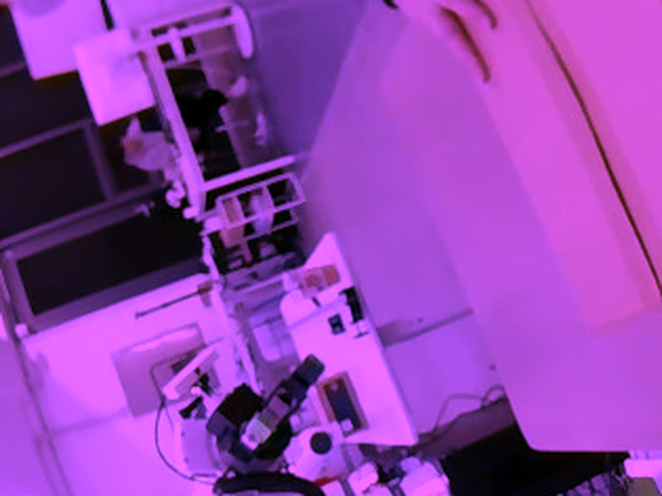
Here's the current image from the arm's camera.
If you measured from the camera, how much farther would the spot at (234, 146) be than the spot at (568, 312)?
Close to 4.40 m.
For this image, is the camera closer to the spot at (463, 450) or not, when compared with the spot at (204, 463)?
No
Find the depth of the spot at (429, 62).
I'd say 0.98 m.
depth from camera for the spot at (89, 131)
Approximately 5.83 m.
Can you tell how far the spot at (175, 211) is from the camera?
Roughly 5.85 m from the viewpoint.
